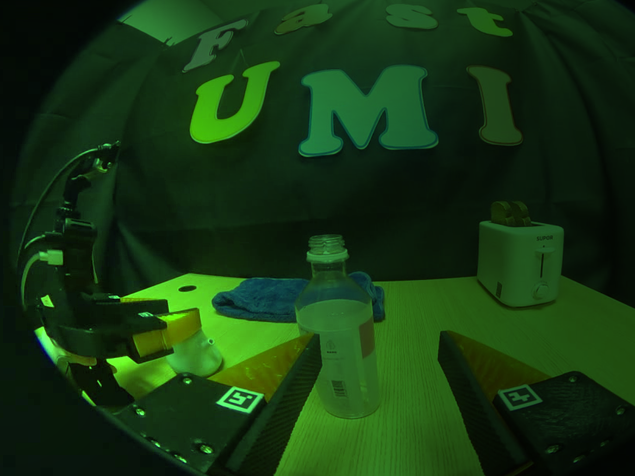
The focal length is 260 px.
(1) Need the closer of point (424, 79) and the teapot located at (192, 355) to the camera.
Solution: the teapot located at (192, 355)
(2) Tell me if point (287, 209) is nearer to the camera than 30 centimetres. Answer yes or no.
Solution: no
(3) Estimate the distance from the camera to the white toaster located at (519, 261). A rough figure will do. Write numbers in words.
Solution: thirty-one centimetres
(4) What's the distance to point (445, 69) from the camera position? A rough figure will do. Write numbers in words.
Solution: forty-nine centimetres
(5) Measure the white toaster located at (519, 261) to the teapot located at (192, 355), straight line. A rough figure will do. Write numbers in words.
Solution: fifty-one centimetres
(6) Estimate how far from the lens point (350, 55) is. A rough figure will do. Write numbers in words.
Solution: fifty-eight centimetres
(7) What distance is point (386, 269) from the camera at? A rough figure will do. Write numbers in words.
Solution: sixty-four centimetres
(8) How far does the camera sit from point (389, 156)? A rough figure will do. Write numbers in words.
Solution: fifty-nine centimetres
